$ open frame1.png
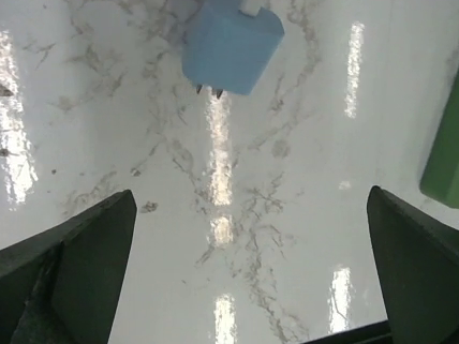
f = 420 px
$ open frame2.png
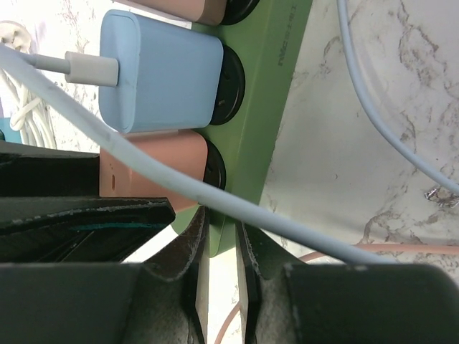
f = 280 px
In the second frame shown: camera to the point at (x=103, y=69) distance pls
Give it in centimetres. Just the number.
9.8

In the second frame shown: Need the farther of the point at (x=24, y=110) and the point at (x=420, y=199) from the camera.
point at (x=24, y=110)

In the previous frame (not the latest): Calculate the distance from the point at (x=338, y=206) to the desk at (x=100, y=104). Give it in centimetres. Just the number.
18.1

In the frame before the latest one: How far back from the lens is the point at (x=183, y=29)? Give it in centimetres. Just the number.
23.7

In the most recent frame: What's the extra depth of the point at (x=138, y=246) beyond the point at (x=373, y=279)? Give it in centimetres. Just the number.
8.7

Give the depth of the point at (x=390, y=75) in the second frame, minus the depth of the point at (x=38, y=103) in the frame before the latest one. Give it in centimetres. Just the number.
-12.0

